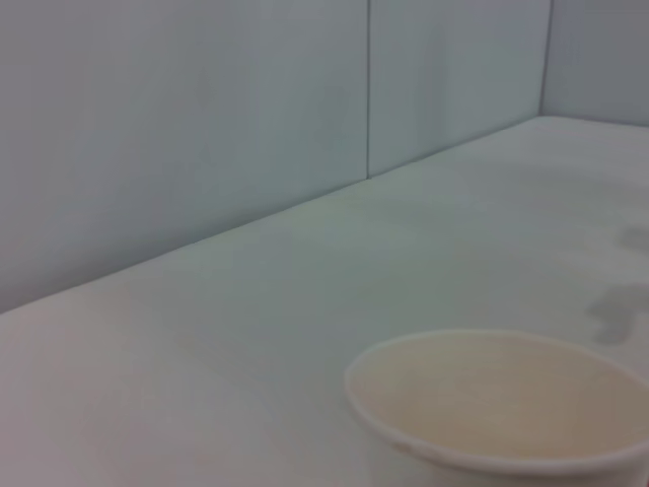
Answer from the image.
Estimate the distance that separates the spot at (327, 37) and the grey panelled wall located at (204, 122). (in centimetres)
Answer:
approx. 13.9 centimetres
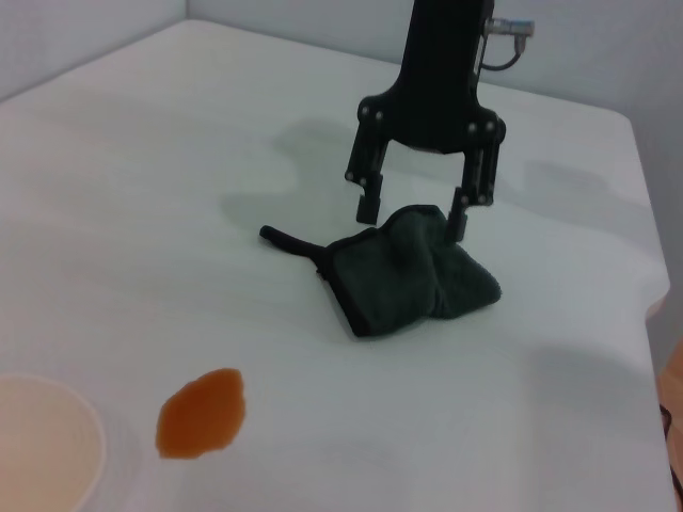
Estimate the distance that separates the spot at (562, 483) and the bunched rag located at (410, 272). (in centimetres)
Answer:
approx. 15.7 centimetres
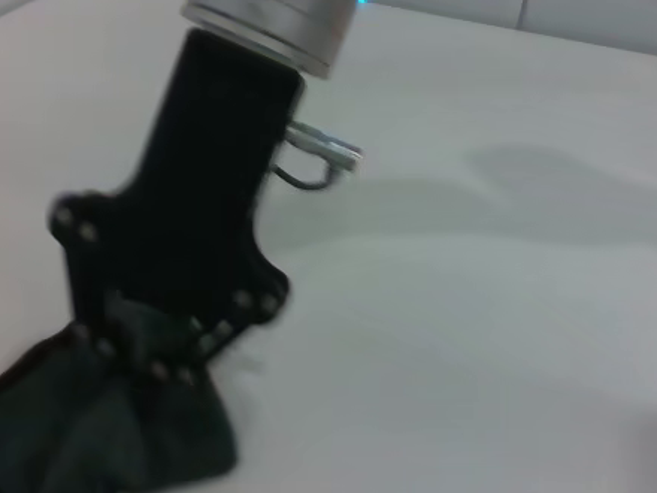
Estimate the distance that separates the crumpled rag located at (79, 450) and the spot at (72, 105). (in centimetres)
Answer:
approx. 33.1 centimetres
